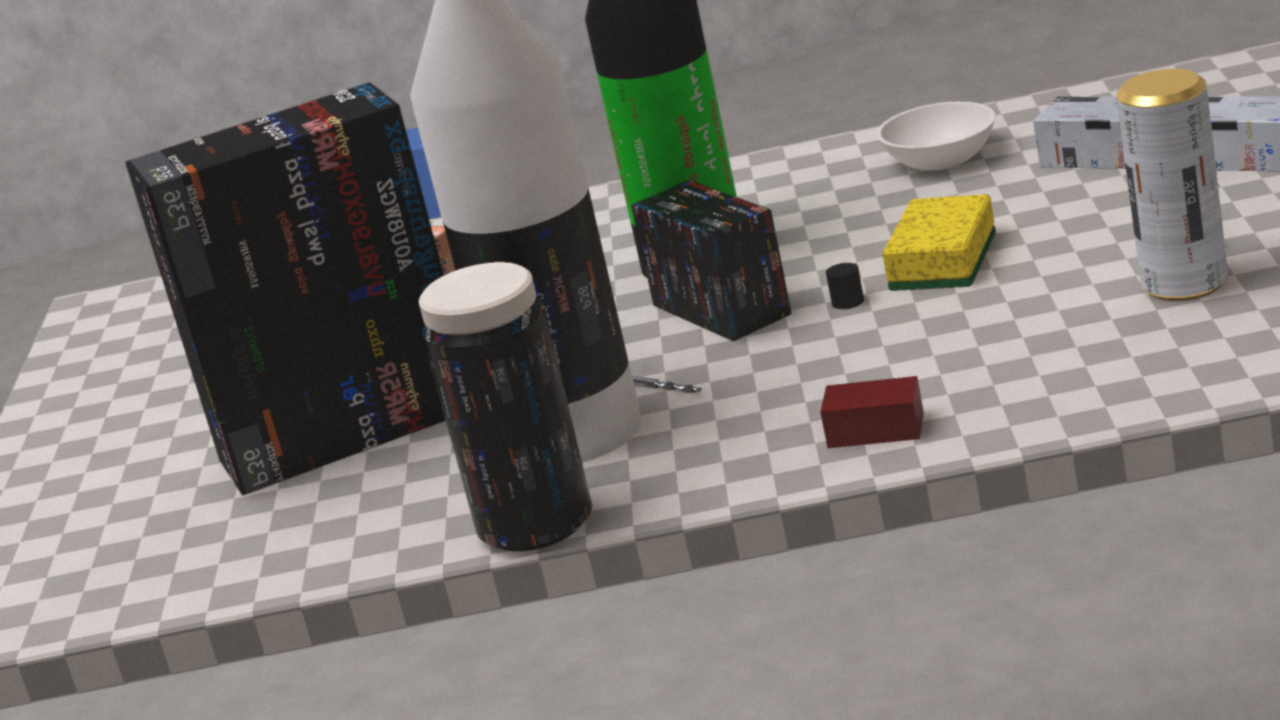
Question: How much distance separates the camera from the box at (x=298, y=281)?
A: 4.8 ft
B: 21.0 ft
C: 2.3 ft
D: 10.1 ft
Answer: A

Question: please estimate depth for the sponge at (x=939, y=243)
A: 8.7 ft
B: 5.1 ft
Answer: B

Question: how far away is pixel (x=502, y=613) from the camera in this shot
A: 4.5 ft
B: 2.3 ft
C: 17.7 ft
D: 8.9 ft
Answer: D

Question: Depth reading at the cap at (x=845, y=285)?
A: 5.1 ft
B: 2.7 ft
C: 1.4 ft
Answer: A

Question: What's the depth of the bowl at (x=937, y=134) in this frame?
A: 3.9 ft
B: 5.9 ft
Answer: B

